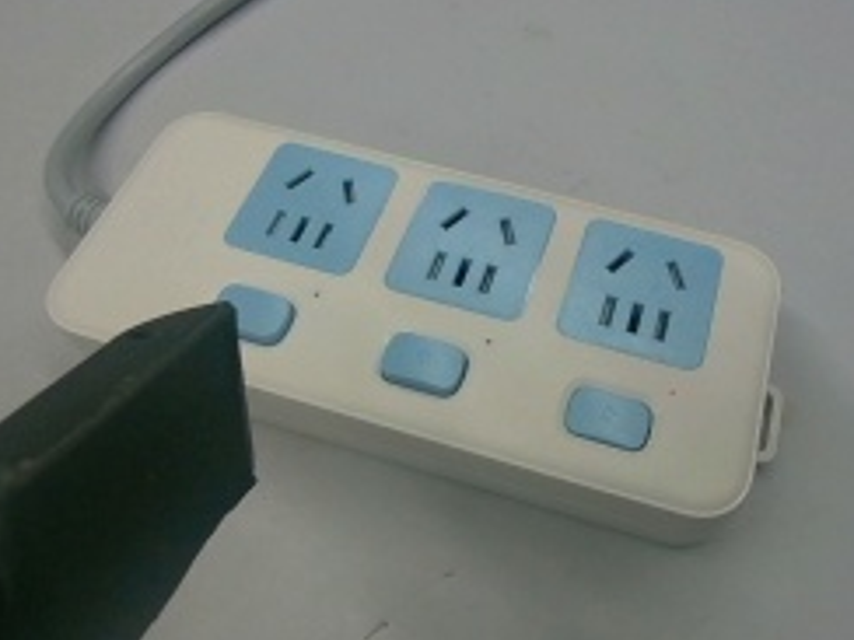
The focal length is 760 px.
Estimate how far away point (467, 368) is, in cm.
16.8
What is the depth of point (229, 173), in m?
0.20
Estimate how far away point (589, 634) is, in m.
0.17
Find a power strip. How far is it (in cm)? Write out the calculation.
Location: (502, 333)
Edges: (387, 455), (471, 177)
Apparent size = √((471 − 387)² + (455 − 177)²) = 290 px
True size ≈ 7.1 cm
Distance from the camera = focal length × true size / apparent size = 760 × 7.1 / 290 = 18.6 cm
